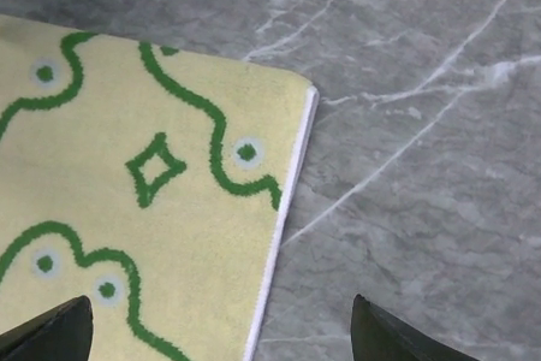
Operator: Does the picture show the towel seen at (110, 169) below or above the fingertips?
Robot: above
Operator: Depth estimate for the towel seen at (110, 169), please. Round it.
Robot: around 0.30 meters
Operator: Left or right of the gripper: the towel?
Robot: left
